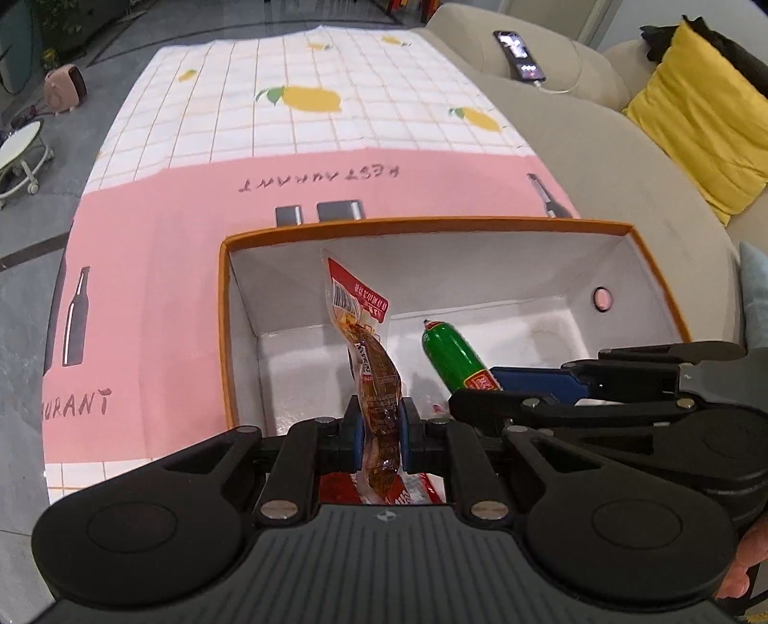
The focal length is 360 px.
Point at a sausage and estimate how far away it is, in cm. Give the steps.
Pixel: (454, 355)
Endpoints: (438, 374), (472, 348)
Apparent span = √((472 - 438)² + (374 - 348)²) = 43 px
Physical span ≈ 2.2 cm
Depth = focal length · physical span / apparent span = 360 · 2.2 / 43 = 18.4 cm
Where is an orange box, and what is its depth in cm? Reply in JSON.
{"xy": [223, 336], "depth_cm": 13.9}
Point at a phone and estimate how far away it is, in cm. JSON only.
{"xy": [521, 63], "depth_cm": 60.2}
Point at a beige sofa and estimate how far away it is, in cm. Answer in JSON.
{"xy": [600, 144], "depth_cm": 53.2}
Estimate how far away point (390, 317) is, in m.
0.277
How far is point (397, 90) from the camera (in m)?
0.462
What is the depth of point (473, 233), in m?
0.201
